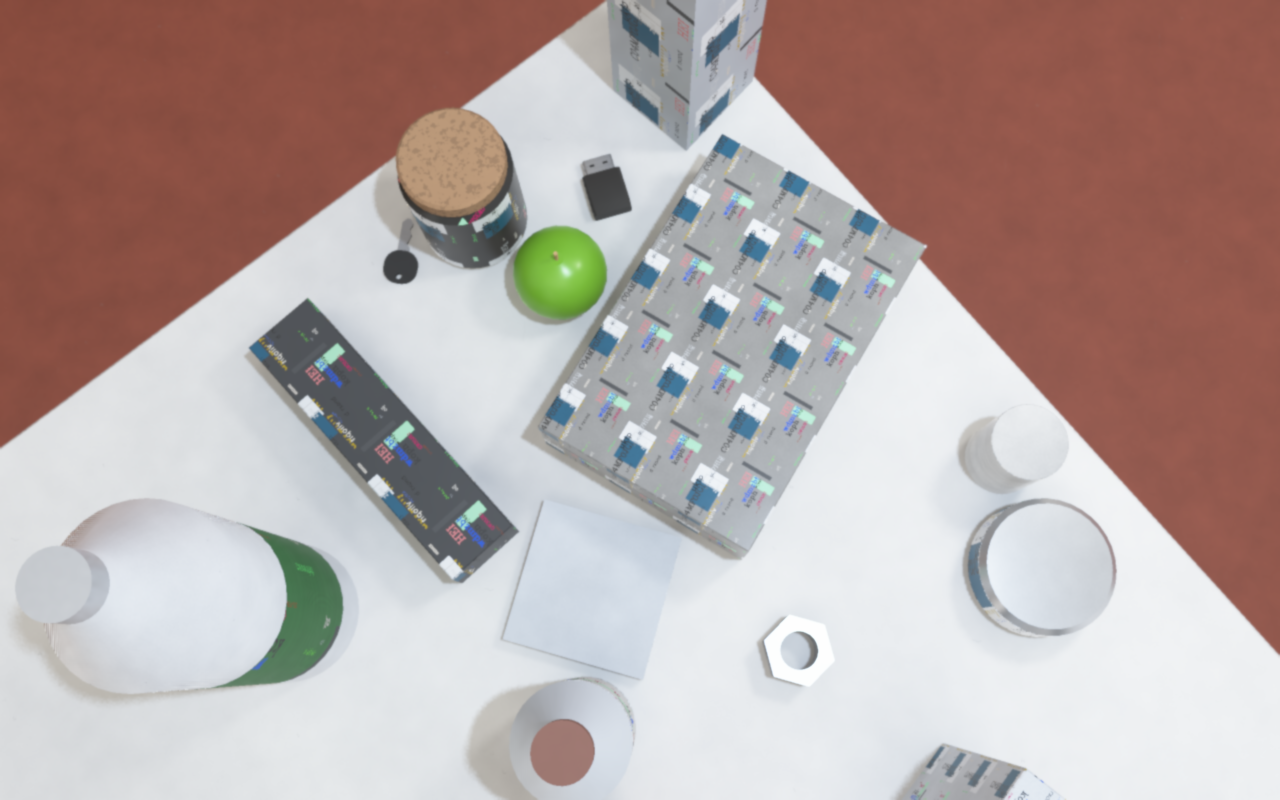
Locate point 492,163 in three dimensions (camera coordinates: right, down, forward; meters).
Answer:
(-0.089, -0.142, 0.717)

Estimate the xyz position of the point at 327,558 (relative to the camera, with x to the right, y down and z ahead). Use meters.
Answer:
(-0.196, 0.099, 0.747)

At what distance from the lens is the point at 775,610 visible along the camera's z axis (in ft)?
2.514

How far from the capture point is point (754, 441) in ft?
2.385

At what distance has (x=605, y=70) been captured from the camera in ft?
2.778

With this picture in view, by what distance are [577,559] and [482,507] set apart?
71 millimetres

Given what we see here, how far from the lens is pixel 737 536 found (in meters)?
0.715

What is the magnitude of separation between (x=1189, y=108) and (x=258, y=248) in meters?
1.359

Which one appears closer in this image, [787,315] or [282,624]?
[282,624]

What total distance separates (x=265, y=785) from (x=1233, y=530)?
1.343 meters

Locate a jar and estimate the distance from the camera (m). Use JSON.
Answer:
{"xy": [462, 187], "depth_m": 0.714}

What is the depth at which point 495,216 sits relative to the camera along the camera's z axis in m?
0.741

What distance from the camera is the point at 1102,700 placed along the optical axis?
752mm

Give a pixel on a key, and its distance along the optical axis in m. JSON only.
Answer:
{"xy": [401, 258], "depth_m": 0.816}

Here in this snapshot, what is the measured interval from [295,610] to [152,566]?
136mm

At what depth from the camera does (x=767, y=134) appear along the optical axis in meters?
0.835

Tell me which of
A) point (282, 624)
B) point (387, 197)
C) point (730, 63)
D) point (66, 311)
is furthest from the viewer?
point (66, 311)

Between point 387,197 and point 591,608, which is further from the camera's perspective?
point 387,197

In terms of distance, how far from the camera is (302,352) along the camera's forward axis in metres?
0.765
